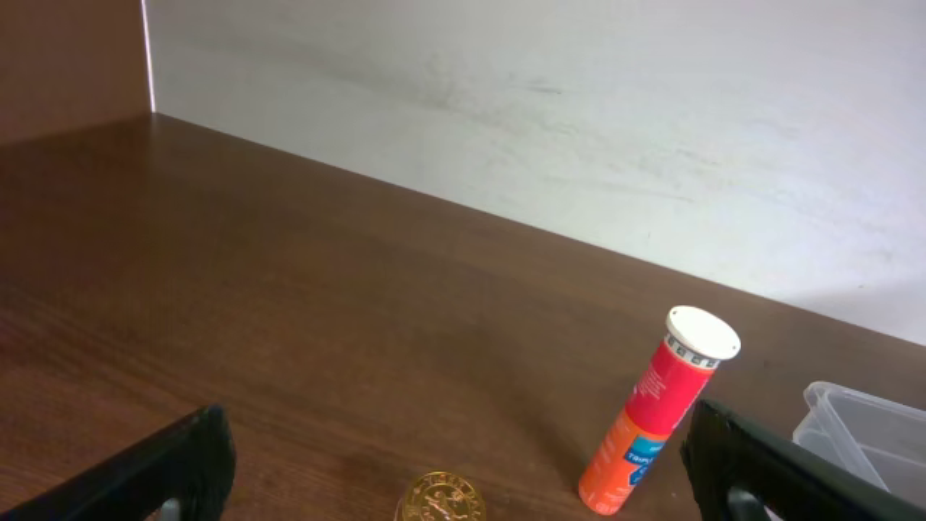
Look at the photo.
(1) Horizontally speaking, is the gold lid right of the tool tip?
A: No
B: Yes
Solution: A
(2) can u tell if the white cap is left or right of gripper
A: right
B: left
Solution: A
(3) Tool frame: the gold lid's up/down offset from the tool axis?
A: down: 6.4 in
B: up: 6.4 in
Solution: A
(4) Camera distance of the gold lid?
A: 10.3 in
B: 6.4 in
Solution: A
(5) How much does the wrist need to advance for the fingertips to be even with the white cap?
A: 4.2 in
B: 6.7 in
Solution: A
